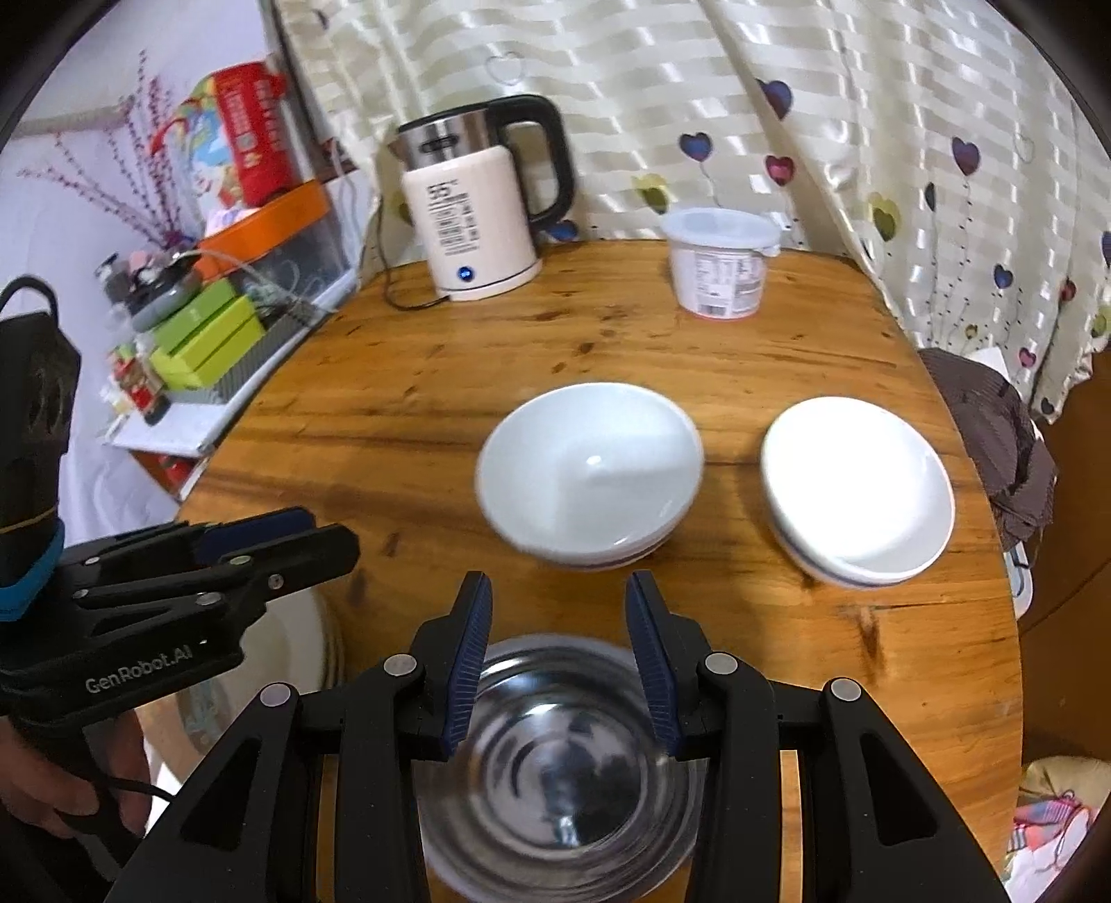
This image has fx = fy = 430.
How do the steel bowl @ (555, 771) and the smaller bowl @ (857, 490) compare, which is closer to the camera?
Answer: The steel bowl.
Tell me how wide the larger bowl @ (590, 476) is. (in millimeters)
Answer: Approx. 112 millimeters.
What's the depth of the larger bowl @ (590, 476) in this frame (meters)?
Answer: Approx. 0.24 meters.
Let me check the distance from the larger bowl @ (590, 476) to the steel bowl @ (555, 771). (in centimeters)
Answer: Approx. 16 centimeters.
